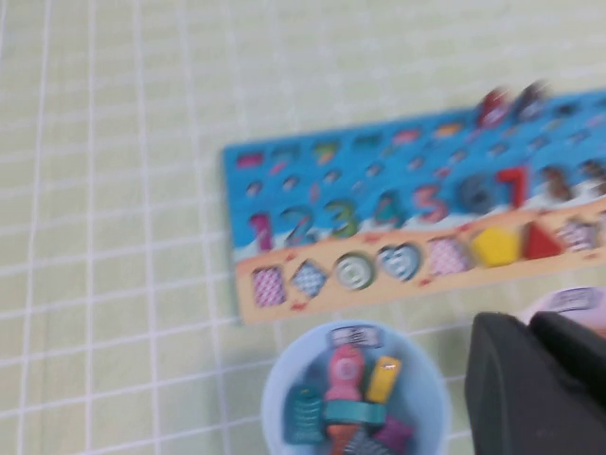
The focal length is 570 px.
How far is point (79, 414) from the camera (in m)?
0.416
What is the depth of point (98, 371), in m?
0.432
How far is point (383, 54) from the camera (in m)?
0.602
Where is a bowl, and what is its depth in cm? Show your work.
Location: (274, 398)
Endpoints: (264, 387), (445, 387)
Size in the image = 445 - 264 = 181 px
True size: about 11.7 cm
Distance from the camera = focal length * true size / size in the image = 570 * 11.7 / 181 = 36.8 cm
